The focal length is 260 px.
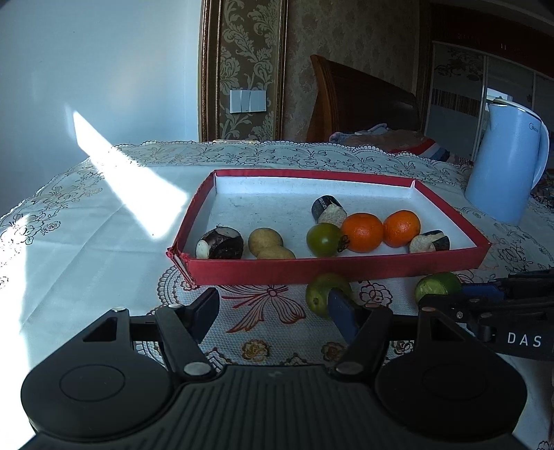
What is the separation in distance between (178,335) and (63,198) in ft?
1.40

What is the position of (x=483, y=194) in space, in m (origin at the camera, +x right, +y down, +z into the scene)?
(0.403, -0.069, 0.374)

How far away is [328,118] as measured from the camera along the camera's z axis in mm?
1171

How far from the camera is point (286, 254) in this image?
206 mm

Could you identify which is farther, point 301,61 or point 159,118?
point 301,61

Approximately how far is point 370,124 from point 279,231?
150.1 centimetres

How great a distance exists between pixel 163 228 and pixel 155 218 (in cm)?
2.9

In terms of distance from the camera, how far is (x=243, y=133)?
0.96 meters

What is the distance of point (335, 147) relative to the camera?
61.7cm

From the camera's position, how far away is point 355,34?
1.24 meters

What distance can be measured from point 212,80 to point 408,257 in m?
0.84

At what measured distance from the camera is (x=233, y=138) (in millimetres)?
946

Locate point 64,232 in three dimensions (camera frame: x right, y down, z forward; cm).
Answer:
(-26.3, 0.3, 24.8)

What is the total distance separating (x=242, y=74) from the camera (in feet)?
2.75

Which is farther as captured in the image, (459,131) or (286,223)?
(459,131)

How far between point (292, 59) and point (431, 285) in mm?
1190

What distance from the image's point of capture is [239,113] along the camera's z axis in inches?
35.72

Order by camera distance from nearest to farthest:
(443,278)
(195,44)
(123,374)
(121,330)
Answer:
(123,374)
(121,330)
(443,278)
(195,44)

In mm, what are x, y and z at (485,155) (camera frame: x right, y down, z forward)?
(410, -144, 359)

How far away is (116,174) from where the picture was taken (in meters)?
0.42

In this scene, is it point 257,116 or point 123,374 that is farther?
point 257,116

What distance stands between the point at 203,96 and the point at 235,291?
2.549ft

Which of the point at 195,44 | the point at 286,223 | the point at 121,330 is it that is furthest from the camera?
the point at 195,44
